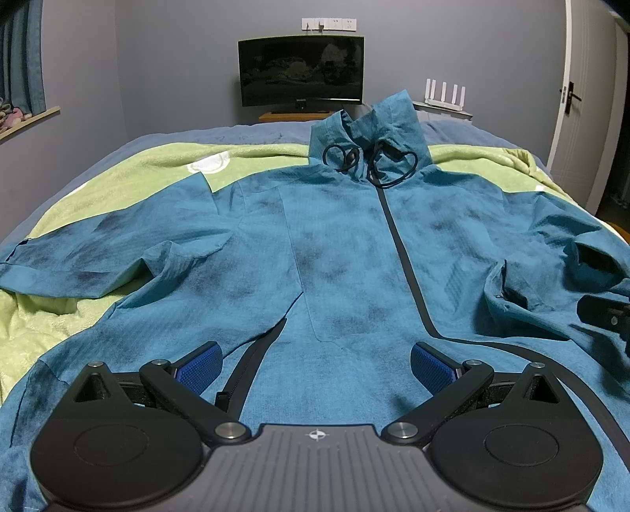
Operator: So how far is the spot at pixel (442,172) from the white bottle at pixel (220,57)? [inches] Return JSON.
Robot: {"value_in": null}
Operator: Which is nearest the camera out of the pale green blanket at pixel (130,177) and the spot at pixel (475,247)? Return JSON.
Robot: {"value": "spot at pixel (475,247)"}
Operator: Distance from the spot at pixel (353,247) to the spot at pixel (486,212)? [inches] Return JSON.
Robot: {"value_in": 12.1}
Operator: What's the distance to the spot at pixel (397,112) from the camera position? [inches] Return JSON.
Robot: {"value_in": 24.2}
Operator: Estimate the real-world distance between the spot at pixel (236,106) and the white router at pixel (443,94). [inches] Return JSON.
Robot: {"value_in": 59.3}
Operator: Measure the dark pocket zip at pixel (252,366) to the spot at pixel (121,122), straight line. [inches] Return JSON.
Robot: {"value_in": 103.2}
